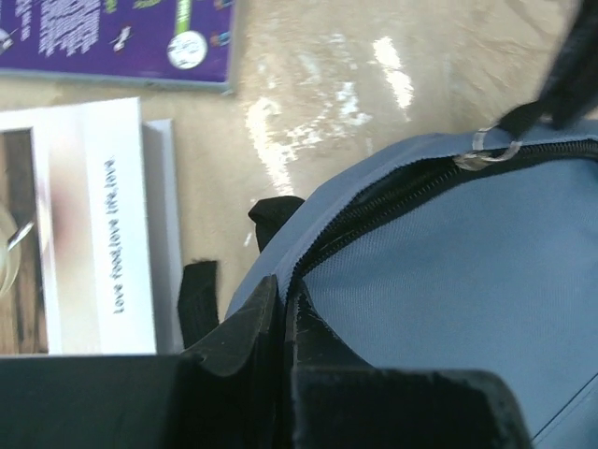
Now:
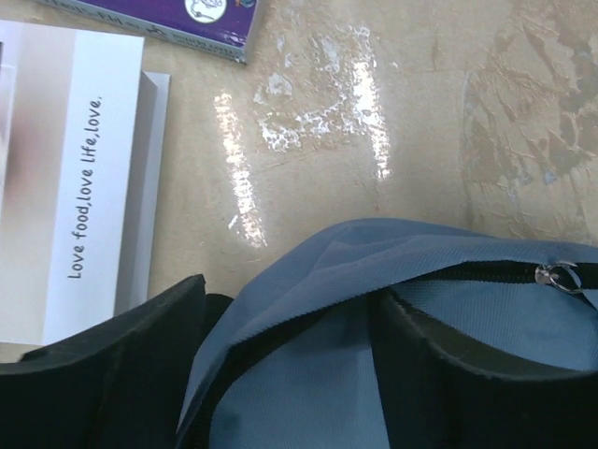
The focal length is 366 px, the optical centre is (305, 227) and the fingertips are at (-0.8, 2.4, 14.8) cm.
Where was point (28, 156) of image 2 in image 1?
[65, 219]
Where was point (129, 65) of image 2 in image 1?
[130, 124]
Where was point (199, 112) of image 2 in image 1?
[201, 147]
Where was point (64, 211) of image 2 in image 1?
[100, 259]
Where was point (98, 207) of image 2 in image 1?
[127, 248]
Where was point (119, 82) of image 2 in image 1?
[124, 140]
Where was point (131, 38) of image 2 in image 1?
[128, 100]
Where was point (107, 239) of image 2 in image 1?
[140, 274]
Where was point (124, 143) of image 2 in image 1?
[138, 190]
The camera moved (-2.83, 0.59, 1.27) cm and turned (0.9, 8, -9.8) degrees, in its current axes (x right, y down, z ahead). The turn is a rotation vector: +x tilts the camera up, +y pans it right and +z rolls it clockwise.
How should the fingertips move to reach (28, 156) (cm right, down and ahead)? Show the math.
Same point in image 1: (65, 219)
Lens distortion: small
Corrected for the turn = (65, 219) rotated by (-0.9, -8, 9.8) degrees = (-10, 174)
Shift in x = -10 − 28 = -38 px
Pixels from centre = -10 − 305 = -315 px
Depth = (focal length × move right − pixels from centre × move ahead) / shift = (366 × (-2.83) − (-315) × 1.27) / (-38) = (-1035.78 − (-400.05)) / (-38) = -635.73 / (-38) = 16.7 cm
Right of the camera ≈ -12.8 cm
Down from the camera ≈ -3.3 cm
Offset = (right, down, depth) − fingertips = (-12.8, -3.3, 16.7) − (-0.8, 2.4, 14.8) = (-12.0, -5.7, 1.9) cm
Is that point where the fingertips would close? no
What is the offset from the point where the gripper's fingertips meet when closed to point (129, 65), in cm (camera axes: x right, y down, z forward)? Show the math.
Same point in image 1: (130, 124)
Lens distortion: small
Corrected for the turn = (130, 124) rotated by (-0.9, -8, 9.8) degrees = (86, 88)
Shift in x = 86 − 129 = -43 px
Pixels from centre = 86 − 305 = -219 px
Depth = (focal length × move right − pixels from centre × move ahead) / shift = (366 × (-2.83) − (-219) × 1.27) / (-43) = (-1035.78 − (-278.13)) / (-43) = -757.65 / (-43) = 17.6 cm
Right of the camera = (x − centre x) × depth / focal length = (129 − 305) × 17.6 / 366 = -8.5 cm
Down from the camera = (y − centre y) × depth / focal length = (65 − 227) × 17.6 / 366 = -7.8 cm
Offset = (right, down, depth) − fingertips = (-8.5, -7.8, 17.6) − (-0.8, 2.4, 14.8) = (-7.7, -10.2, 2.8) cm
Is that point where the fingertips would close? no
